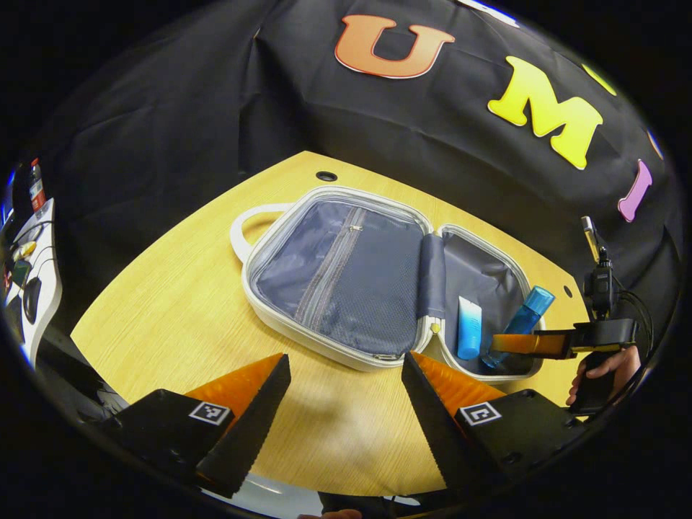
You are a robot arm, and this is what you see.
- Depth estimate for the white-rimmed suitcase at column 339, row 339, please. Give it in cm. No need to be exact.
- Its depth is about 20 cm.
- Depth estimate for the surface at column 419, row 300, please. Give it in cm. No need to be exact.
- It's 25 cm away.
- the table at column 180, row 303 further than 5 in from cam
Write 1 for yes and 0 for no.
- 1
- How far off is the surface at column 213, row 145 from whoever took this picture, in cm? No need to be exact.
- That's 55 cm.
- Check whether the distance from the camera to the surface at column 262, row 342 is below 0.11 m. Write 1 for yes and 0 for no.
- 0
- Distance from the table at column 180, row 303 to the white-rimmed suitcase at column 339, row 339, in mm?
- ~196 mm
